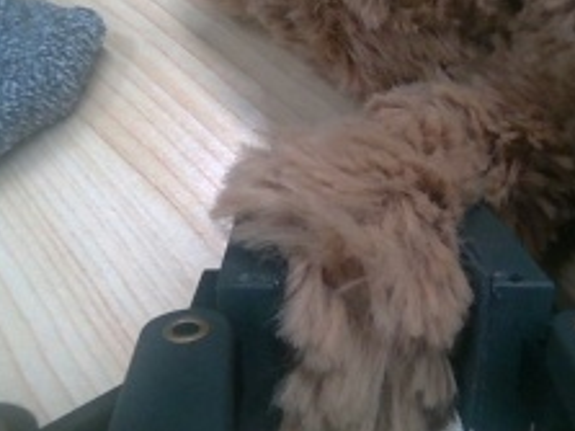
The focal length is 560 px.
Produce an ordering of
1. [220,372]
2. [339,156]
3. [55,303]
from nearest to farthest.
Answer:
[220,372], [339,156], [55,303]

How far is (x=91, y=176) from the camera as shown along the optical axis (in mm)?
148

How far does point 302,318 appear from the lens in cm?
7.0

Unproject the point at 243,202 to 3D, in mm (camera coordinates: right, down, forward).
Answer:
(-6, -2, 81)

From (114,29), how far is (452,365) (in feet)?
0.50

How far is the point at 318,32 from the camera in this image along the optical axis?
0.14 meters

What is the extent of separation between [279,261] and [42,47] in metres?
0.12

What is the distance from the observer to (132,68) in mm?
169

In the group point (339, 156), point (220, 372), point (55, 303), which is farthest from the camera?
point (55, 303)

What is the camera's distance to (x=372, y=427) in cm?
7.3

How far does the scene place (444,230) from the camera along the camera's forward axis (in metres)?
0.08

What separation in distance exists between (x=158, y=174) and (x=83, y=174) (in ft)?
0.07

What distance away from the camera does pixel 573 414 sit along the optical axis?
60 millimetres

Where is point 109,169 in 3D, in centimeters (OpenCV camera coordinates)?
(-4.6, -1.2, 14.9)

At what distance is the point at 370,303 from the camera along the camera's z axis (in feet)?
0.23

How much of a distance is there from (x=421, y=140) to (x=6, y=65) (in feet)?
0.39

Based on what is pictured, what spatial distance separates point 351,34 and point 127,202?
0.07 meters

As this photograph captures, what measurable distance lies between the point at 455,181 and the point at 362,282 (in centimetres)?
2.4

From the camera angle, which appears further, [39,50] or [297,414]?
[39,50]

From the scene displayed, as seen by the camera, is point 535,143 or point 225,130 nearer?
point 535,143

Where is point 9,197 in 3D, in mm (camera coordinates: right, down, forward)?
(-71, -5, 147)

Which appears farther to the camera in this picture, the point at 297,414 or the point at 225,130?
the point at 225,130

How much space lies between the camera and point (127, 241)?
13.6 centimetres
